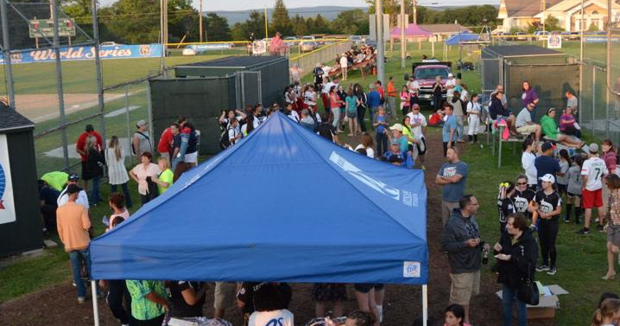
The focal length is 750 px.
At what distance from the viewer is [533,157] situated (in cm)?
1313

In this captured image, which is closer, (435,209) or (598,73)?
(435,209)

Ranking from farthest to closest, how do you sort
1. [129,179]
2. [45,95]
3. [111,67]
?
[111,67]
[45,95]
[129,179]

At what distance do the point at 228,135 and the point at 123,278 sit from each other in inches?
459

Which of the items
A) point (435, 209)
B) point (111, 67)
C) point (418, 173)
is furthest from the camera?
point (111, 67)

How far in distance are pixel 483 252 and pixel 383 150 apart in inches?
325

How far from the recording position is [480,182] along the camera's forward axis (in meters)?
17.2

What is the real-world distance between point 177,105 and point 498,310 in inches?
543

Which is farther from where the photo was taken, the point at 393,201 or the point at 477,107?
the point at 477,107

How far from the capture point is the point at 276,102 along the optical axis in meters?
28.9

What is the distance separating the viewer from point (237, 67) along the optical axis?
24604mm

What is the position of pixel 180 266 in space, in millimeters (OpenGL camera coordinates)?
(-1120, -907, -6647)

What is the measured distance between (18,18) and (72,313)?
28.3ft

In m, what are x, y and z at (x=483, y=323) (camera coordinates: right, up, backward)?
(2.26, -2.09, -9.54)

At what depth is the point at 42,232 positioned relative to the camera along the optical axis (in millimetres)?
13544

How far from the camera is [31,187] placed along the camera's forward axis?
43.2ft

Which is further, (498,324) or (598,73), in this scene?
(598,73)

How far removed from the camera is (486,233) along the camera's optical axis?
1338 cm

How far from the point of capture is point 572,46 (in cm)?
5771

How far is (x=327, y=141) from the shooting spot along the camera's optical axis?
8959mm

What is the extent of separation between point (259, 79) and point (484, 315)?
16.5m

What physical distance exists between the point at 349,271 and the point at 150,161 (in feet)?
25.0

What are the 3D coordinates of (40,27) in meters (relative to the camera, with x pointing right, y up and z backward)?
(-6.15, 3.10, -17.83)
